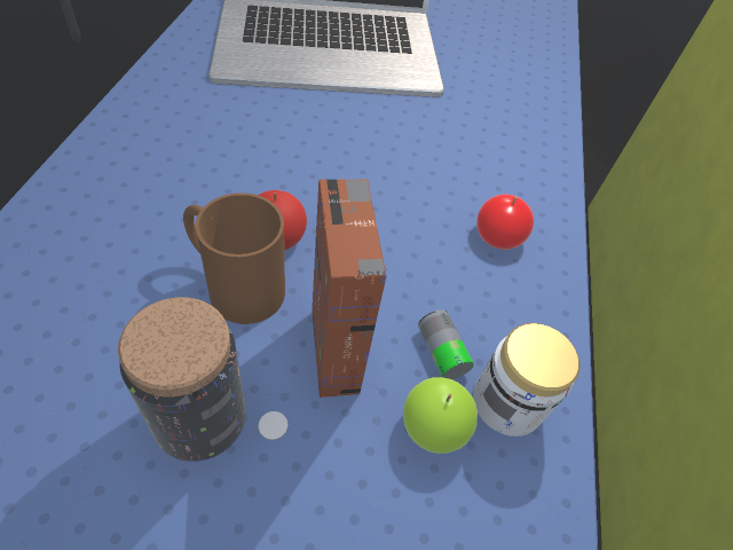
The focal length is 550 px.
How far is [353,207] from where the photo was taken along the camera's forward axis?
0.403 meters

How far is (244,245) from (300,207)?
72 mm

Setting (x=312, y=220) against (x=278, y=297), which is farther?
(x=312, y=220)

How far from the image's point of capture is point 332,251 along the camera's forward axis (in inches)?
14.80

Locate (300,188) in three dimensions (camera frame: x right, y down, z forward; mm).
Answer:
(-81, -106, 673)

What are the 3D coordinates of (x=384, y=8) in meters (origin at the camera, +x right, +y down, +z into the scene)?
(0.030, -0.457, 0.938)

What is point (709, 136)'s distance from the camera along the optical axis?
102.4 cm

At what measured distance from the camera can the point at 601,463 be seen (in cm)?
113.4

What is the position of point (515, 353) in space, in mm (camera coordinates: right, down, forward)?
(122, 64, 447)

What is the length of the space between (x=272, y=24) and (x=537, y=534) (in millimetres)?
799

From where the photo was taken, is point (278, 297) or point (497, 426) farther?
point (278, 297)

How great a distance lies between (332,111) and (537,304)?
15.43 inches

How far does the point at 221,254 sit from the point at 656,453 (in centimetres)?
84.7

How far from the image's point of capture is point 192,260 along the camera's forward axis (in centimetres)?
58.8

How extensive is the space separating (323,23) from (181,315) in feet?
2.195

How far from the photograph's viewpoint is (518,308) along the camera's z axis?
596 mm

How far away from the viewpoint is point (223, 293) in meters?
0.511

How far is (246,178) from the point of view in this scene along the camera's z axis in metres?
0.673

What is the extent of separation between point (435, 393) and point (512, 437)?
0.336 feet

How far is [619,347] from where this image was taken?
3.897ft

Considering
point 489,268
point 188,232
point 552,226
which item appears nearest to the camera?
point 188,232

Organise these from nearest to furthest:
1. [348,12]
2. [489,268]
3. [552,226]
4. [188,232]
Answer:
[188,232] < [489,268] < [552,226] < [348,12]

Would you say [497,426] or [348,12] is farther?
[348,12]
